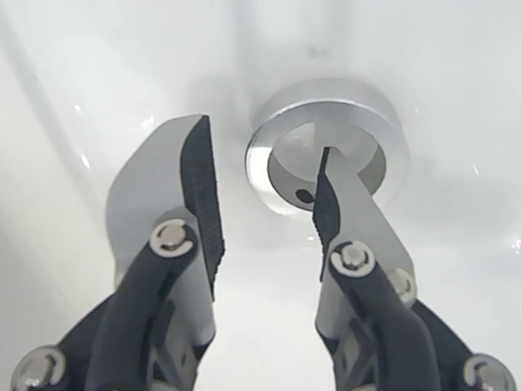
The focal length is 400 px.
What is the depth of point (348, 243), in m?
0.09
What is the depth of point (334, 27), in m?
0.11
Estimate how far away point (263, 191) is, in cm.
13.6
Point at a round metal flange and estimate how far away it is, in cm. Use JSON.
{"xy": [310, 117], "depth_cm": 12.1}
